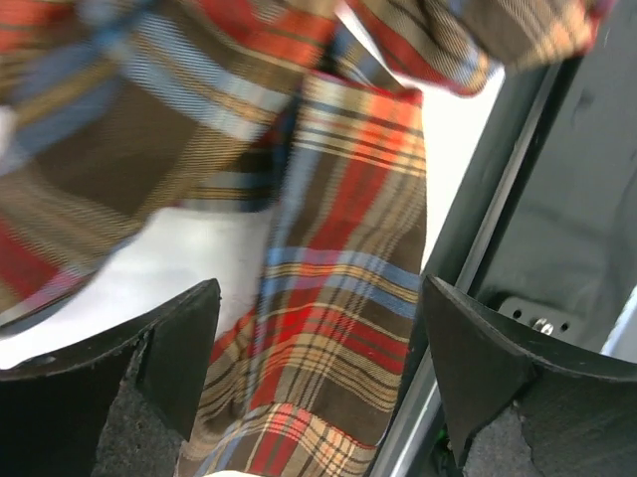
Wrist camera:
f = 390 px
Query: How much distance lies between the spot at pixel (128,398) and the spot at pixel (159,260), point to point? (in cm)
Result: 10.8
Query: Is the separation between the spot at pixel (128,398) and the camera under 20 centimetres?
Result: Yes
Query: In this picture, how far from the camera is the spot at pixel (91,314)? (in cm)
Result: 17.8
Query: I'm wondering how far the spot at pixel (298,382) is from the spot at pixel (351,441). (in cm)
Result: 4.3
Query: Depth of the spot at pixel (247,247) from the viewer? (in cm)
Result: 18.8
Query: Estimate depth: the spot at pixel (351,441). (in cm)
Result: 20.6
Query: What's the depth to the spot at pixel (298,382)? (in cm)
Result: 20.5
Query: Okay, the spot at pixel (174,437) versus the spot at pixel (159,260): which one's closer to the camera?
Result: spot at pixel (174,437)
